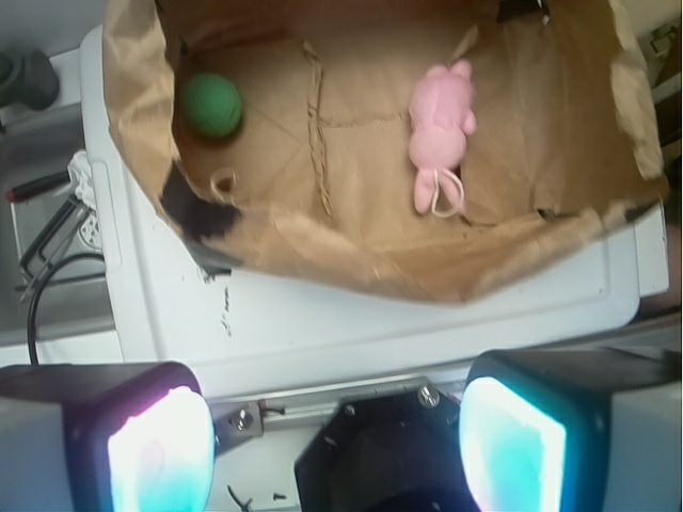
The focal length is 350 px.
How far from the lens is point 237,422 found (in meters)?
0.26

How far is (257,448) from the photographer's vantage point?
259mm

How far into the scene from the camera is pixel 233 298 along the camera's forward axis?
261mm

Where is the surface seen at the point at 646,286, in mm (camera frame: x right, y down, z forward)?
(268, 21, 270)

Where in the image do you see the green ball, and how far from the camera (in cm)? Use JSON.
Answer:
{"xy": [212, 104], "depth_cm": 23.8}

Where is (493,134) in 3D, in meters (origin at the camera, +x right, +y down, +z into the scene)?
(0.131, -0.097, 0.266)

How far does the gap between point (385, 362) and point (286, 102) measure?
0.687ft

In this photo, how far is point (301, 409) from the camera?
25.8 cm

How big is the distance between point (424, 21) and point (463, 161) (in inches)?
4.19

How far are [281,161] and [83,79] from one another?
0.18 meters

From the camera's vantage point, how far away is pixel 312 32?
0.25 meters

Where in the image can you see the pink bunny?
[440,128]

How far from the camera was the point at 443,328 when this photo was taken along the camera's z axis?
26.3cm

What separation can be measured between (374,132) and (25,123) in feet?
0.95

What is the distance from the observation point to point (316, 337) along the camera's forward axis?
26.1cm

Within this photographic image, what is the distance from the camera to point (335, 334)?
0.26 meters
